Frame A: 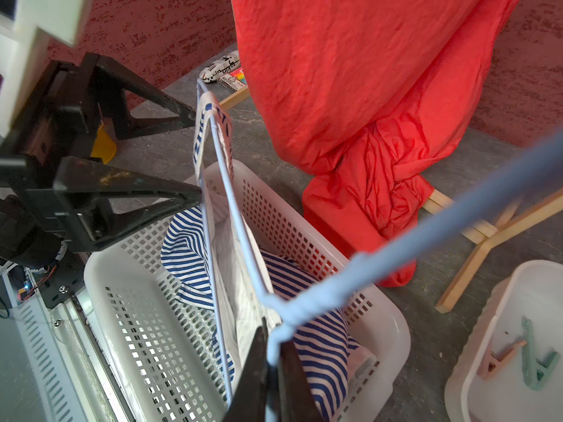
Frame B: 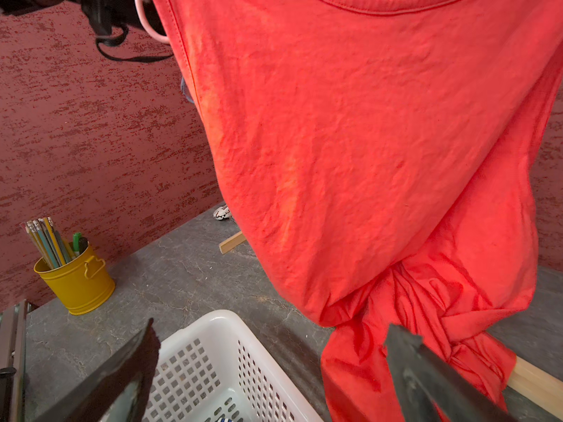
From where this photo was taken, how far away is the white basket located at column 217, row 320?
Looks like 30.4 centimetres.
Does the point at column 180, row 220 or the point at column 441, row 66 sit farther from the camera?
Farther: the point at column 180, row 220
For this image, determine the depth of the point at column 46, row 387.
Roughly 36.6 centimetres from the viewpoint.
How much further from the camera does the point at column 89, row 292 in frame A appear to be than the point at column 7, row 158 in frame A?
My estimate is 17.6 centimetres.
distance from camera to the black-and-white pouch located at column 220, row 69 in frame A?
It's roughly 65.1 centimetres from the lens.
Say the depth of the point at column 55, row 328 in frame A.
That's 36.7 centimetres.
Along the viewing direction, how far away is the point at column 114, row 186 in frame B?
60.0 centimetres, roughly.
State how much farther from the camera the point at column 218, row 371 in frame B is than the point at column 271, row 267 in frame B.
Estimated 6.8 centimetres.
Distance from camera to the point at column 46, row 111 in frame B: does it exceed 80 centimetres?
No
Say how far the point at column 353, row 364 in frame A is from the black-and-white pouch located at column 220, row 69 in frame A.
The distance is about 70.1 centimetres.
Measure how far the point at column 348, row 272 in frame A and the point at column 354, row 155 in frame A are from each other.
Around 38.2 centimetres.
